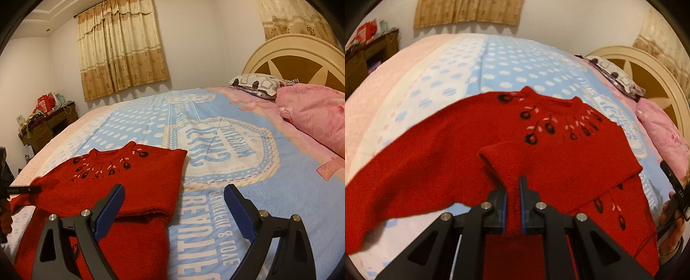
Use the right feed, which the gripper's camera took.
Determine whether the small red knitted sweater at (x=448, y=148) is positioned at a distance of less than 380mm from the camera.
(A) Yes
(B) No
A
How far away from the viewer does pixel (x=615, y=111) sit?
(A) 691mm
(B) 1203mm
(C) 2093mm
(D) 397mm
D
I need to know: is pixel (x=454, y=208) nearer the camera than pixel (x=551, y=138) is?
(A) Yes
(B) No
A
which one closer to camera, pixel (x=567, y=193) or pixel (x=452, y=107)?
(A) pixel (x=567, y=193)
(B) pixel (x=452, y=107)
A
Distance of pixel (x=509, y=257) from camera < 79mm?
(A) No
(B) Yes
A
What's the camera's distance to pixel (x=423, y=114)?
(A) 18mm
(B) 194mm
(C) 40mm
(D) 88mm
B
